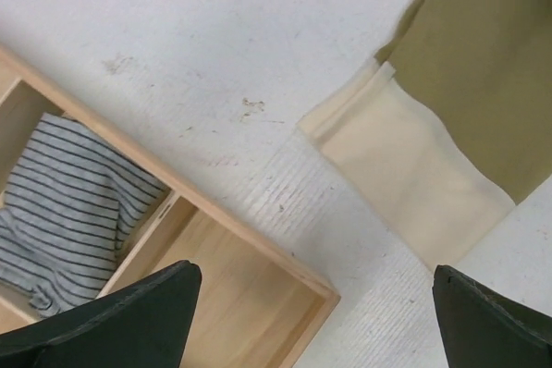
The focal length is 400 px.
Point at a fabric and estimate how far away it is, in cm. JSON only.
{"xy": [80, 194], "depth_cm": 22.8}
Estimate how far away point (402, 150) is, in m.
0.288
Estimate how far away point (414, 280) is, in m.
0.289
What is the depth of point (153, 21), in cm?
27.7
